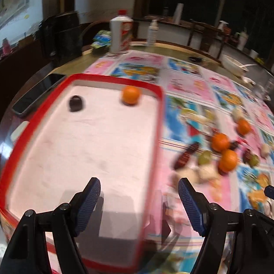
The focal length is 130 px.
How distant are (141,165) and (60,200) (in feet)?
0.389

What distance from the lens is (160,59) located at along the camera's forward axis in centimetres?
43.4

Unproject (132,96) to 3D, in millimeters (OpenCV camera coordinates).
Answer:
(-7, -71, 227)

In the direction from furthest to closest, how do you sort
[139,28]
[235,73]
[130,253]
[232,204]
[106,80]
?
[139,28], [235,73], [106,80], [232,204], [130,253]

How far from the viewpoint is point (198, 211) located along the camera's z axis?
68 millimetres

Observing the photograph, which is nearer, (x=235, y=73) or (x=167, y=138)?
(x=167, y=138)

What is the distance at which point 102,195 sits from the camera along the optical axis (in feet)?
0.486

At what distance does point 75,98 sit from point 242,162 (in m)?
0.332

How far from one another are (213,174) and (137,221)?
0.115 meters

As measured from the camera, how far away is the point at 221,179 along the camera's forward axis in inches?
6.93

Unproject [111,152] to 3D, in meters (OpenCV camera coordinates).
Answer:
(-0.036, 0.021, 0.185)

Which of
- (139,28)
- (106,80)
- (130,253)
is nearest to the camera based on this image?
(130,253)

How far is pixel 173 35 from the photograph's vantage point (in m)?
1.141

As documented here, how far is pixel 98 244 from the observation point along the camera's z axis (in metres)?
0.111

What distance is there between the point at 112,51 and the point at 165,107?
0.352m

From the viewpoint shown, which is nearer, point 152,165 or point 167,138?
point 152,165

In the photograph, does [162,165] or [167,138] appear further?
[167,138]

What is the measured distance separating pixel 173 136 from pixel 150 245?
0.168m

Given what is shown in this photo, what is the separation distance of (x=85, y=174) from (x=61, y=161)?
1.68 inches

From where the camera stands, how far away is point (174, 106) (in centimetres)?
26.6

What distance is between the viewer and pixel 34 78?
1.275 feet

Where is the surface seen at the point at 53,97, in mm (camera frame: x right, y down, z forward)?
(-161, -78, 217)

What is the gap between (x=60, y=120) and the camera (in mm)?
209
